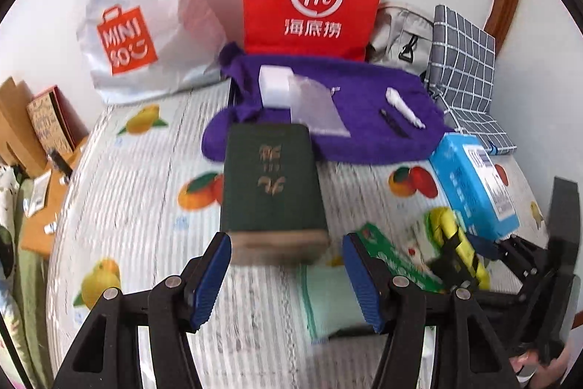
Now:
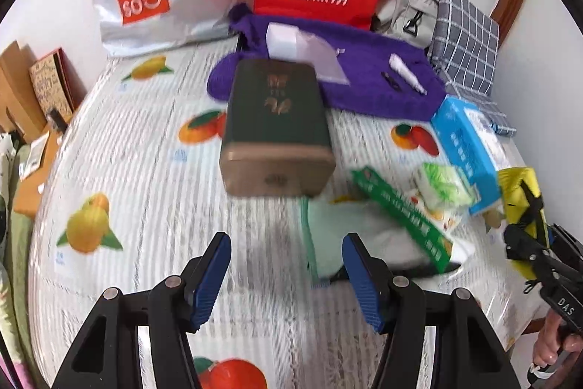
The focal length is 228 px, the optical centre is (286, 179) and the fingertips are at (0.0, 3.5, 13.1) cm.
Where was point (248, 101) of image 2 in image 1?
[241, 181]
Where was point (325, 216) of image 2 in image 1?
[323, 279]
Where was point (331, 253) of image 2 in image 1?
[328, 315]
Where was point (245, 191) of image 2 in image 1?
[247, 261]
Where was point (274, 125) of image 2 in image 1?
[269, 208]
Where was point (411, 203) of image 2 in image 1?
[408, 256]
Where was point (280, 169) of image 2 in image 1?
[277, 250]
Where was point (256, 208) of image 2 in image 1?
[258, 276]
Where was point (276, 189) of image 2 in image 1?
[275, 261]
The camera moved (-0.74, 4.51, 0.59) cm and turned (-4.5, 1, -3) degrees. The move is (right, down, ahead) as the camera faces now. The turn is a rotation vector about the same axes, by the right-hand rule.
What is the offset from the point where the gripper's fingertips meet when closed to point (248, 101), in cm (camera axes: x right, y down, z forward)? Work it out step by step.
Same point in image 1: (241, 181)
Lens distortion: small
Without the rotation = (241, 181) rotated by (4.5, -1, 3) degrees = (237, 161)
Parallax in y = 161 − 101 = 60 px
Pixels from centre = 161 − 179 = -18 px
Depth = (focal length × move down − pixels from centre × move ahead) / parallax = (228 × 4.51 − (-18) × 0.59) / 60 = (1028.28 − (-10.62)) / 60 = 1038.9 / 60 = 17.3 cm
Right of the camera ≈ -3.1 cm
Down from the camera ≈ -6.2 cm
Offset = (right, down, depth) − fingertips = (-3.1, -6.2, 17.3) − (0.0, 3.5, 13.1) = (-3.1, -9.7, 4.2) cm
Would closing now pinch that exact spot? no
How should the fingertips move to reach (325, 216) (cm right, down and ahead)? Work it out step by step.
Same point in image 1: (323, 279)
Lens distortion: too large to triangulate
Estimated depth ≈ 18.4 cm
Right of the camera = (x − centre x) × depth / focal length = (325 − 286) × 18.4 / 228 = 3.1 cm
Down from the camera = (y − centre y) × depth / focal length = (216 − 179) × 18.4 / 228 = 3.0 cm
Offset = (right, down, depth) − fingertips = (3.1, 3.0, 18.4) − (0.0, 3.5, 13.1) = (3.1, -0.5, 5.3) cm
Would closing now pinch that exact spot? no
